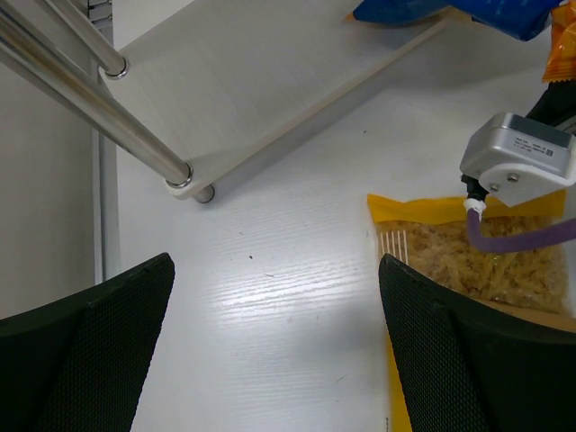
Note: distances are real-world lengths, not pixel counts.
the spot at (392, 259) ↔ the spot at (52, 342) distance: 10.8 centimetres
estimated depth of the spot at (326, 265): 38.5 centimetres
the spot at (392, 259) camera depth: 13.4 centimetres
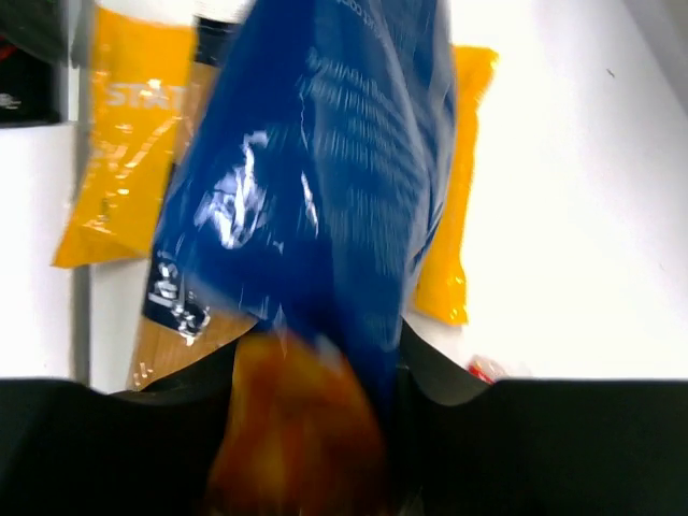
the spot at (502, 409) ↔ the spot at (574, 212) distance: 30.1 centimetres
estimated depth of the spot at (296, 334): 7.2 centimetres
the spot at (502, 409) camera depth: 3.2 centimetres
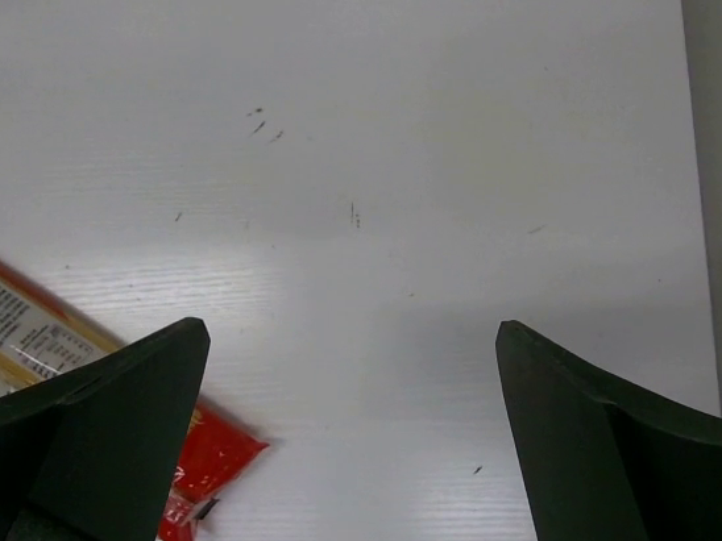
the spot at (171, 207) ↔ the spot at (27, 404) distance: 28.0 centimetres
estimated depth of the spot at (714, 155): 34.6 centimetres
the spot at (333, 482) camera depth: 33.6 centimetres
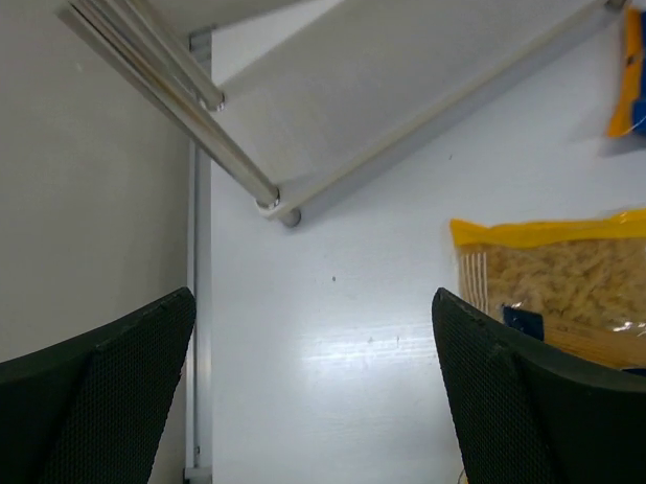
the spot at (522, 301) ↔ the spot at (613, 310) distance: 7.3 centimetres
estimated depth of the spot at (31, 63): 40.5 centimetres
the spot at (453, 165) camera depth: 47.5 centimetres
